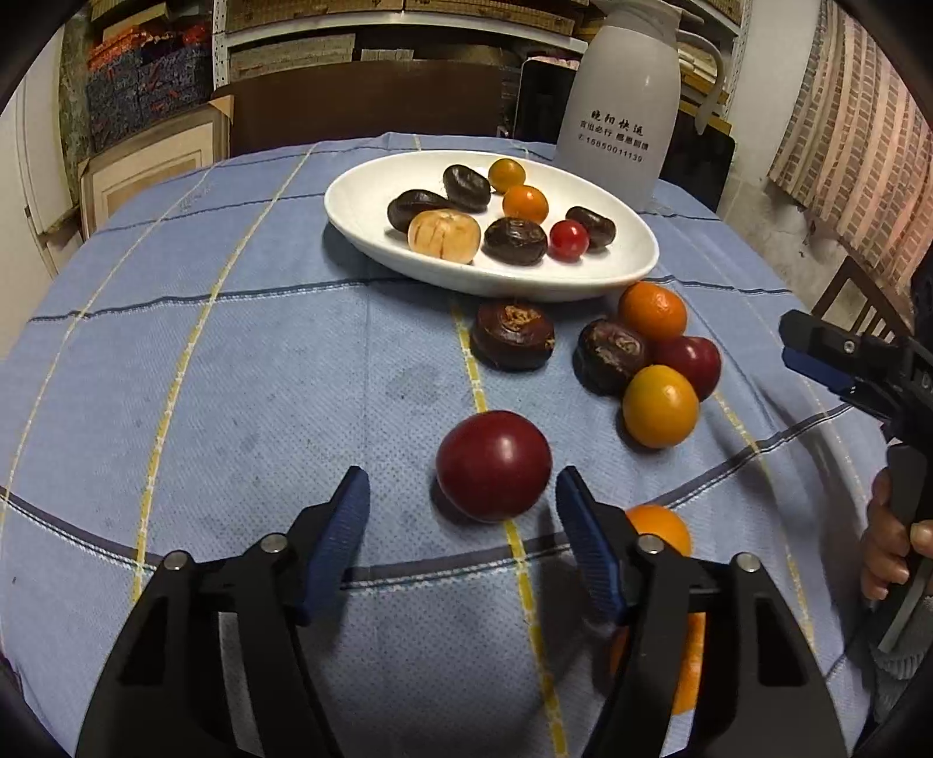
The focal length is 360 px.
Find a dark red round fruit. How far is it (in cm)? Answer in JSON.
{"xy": [494, 459], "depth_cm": 10.7}
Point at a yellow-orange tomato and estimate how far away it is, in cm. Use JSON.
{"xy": [523, 201], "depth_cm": 24.6}
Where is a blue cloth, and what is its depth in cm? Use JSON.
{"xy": [325, 361], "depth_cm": 16.7}
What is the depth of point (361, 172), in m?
0.263
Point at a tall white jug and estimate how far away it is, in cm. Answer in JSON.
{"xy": [620, 114], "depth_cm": 28.2}
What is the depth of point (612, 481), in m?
0.143
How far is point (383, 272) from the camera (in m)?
0.217
